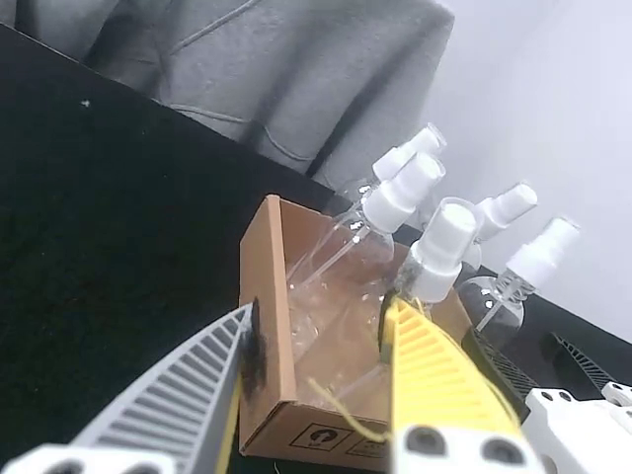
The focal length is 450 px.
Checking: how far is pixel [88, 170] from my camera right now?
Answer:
30.3 centimetres
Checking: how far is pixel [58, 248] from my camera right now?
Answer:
24.9 centimetres
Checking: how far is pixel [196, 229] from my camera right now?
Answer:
31.5 centimetres
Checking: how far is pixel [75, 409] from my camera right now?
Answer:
19.6 centimetres
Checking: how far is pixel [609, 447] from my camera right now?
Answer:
16.9 centimetres
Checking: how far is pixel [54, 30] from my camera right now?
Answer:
48.3 centimetres
